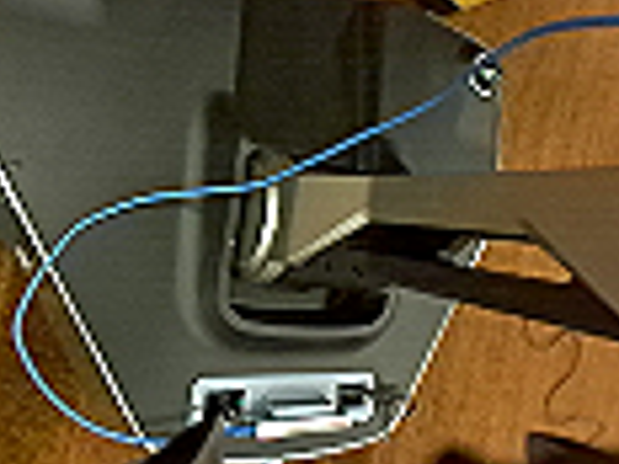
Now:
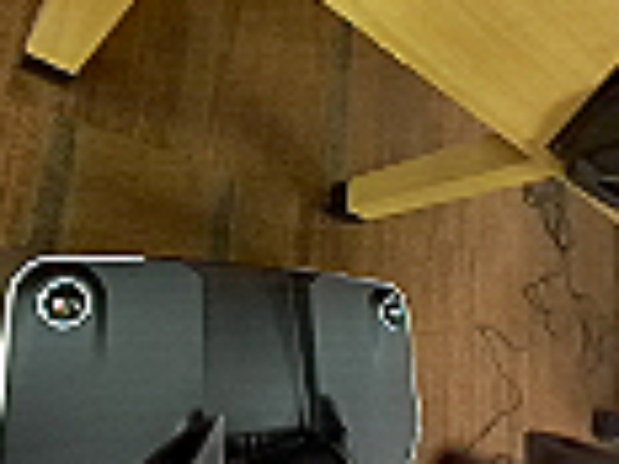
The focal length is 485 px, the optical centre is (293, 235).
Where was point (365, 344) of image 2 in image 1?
[448, 95]
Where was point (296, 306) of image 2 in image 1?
[364, 34]
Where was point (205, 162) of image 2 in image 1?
out of view
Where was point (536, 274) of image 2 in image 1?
out of view
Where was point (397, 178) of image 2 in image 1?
out of view
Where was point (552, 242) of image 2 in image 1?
out of view
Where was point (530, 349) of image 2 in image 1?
out of view
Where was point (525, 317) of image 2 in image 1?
out of view
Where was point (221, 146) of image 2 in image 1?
out of view
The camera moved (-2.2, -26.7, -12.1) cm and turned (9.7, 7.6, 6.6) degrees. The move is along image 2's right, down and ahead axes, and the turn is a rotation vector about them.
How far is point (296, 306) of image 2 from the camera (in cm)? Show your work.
Same point in image 1: (364, 34)
Lens distortion: small
With the camera's turn undone = (364, 34) rotated by (-9.7, -7.6, -6.6) degrees = (280, 123)
Disparity in y = 123 - 306 = -183 px
Pixels from centre = 123 - 235 = -112 px
Depth = (focal length * move down - pixels from centre * move ahead) / disparity = (485 * (-26.7) - (-112) * (-12.1)) / (-183) = (-12949.5 - 1355.2) / (-183) = -14304.7 / (-183) = 78.2 cm
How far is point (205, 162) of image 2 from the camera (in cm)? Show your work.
Same point in image 1: out of view, so can't triangulate
Estimated depth: about 98.8 cm
